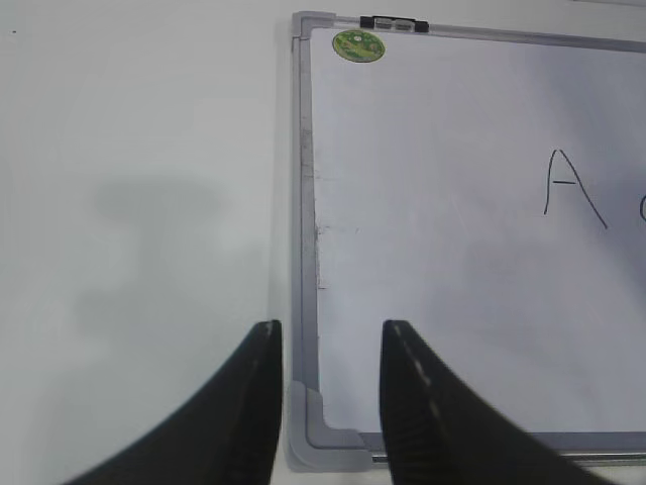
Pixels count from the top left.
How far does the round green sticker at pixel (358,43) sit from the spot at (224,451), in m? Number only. 0.462
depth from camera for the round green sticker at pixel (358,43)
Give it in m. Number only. 0.479
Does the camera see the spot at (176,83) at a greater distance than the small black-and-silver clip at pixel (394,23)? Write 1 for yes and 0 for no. 0
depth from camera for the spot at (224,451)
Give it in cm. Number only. 6.8
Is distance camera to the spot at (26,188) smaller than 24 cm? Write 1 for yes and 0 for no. 0
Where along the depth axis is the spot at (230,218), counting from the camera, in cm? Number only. 34.9
